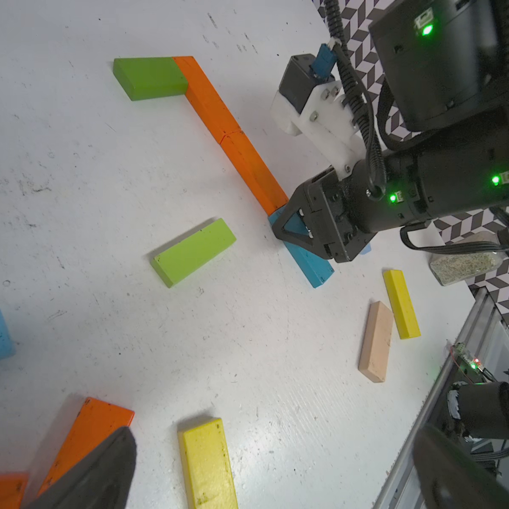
**Question:** Width across the back green block @ 180,260, please.
**Answer:** 2.6 cm.

**Question:** depth from camera for the back green block @ 180,260
**Answer:** 23.2 cm.

**Question:** Farther one, the yellow block @ 205,454 or the plain wooden block @ 380,317?
**Answer:** The plain wooden block.

